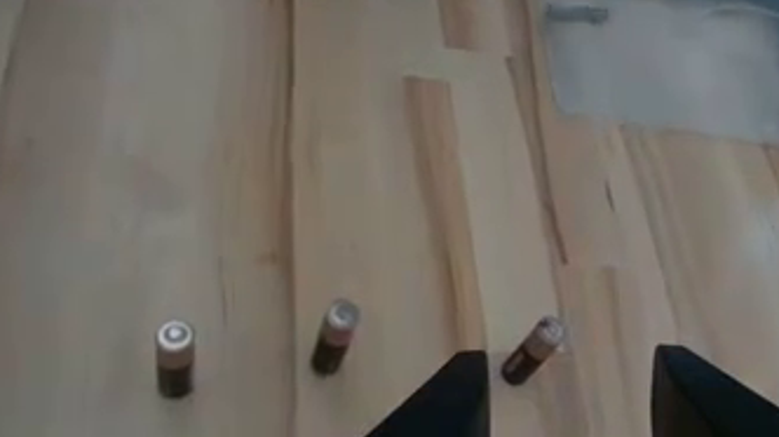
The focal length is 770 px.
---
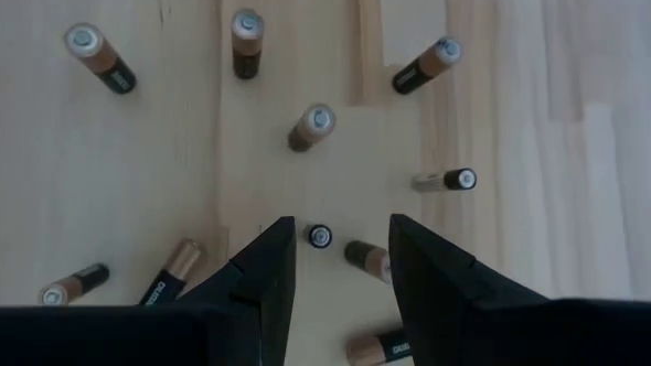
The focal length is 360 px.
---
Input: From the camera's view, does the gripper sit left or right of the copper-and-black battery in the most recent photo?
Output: right
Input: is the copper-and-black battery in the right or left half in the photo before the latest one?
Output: right
